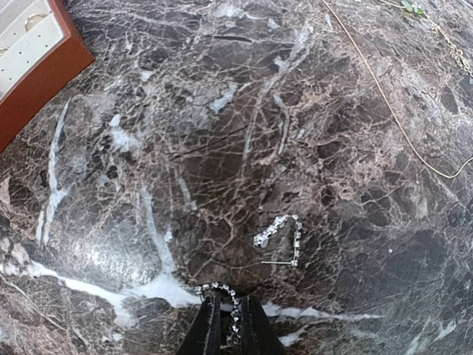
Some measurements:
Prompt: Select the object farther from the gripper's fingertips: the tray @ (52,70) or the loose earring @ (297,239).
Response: The tray

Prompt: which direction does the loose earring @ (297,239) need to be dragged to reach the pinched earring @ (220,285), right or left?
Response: Left

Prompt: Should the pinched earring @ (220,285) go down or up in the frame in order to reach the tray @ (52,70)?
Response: Up

